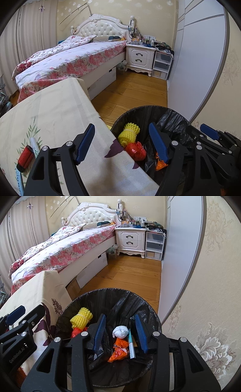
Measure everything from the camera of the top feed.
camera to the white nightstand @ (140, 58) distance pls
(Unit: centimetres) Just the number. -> 153.9
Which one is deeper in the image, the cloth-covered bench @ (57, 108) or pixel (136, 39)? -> pixel (136, 39)
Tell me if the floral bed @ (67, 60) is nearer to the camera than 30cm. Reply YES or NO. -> NO
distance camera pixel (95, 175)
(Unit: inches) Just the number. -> 3.9
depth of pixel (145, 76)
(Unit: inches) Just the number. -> 66.0
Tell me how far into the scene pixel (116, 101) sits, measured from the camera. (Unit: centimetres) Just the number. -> 115.2
